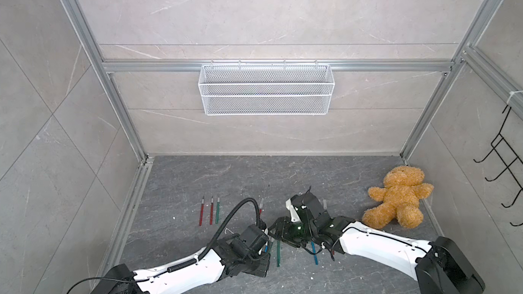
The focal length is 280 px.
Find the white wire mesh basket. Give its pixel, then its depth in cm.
(223, 94), 89.6 cm
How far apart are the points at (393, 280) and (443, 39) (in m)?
0.796
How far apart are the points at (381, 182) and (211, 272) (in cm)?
84.5
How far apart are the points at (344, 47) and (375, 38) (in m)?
0.098
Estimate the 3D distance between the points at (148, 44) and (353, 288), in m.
1.020
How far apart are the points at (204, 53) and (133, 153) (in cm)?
57.2
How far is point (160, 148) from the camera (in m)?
1.239
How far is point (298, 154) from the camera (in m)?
1.243
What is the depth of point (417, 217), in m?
0.869
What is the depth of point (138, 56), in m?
0.924
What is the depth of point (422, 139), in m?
1.177
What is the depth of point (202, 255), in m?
0.563
